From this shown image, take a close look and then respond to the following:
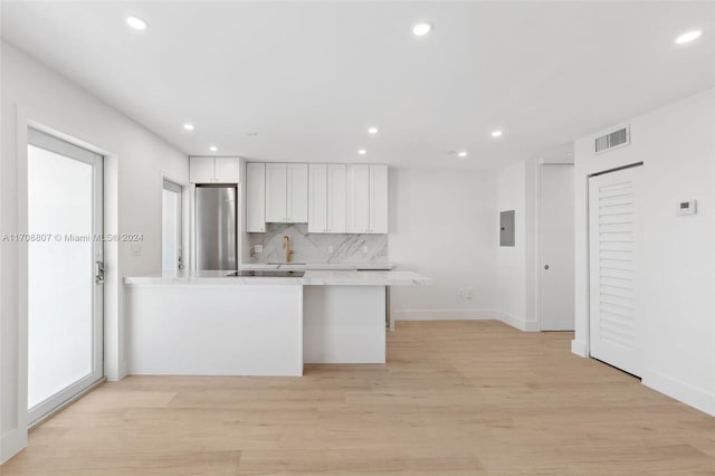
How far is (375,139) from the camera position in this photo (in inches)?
150

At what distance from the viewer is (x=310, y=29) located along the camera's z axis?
1.82 metres

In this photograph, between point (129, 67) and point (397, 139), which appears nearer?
point (129, 67)

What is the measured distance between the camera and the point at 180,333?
10.3ft

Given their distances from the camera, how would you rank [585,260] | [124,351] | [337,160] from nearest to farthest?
1. [124,351]
2. [585,260]
3. [337,160]

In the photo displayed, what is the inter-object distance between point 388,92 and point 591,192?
2576 millimetres

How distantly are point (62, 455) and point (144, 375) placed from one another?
1.15m

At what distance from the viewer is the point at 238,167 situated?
4730 millimetres

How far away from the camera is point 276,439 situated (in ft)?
7.03

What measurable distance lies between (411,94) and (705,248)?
2.47m

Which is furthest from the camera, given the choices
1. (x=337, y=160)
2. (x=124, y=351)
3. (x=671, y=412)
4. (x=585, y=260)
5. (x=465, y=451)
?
(x=337, y=160)

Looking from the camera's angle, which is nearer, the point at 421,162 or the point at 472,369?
the point at 472,369

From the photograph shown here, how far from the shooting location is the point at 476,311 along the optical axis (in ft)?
18.1

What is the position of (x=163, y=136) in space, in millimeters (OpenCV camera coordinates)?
(-2125, -1109, 3738)

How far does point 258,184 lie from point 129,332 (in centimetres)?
260

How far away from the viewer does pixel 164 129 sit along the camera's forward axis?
11.3 ft

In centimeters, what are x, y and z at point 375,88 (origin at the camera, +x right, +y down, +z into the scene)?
(13, -109, 250)

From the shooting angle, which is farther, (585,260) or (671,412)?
(585,260)

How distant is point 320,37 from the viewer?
6.17 feet

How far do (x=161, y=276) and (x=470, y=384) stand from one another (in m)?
2.96

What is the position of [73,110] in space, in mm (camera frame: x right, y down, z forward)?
(-2059, -926, 2469)

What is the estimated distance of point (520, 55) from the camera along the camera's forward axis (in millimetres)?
2055

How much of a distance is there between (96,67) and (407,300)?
4601mm
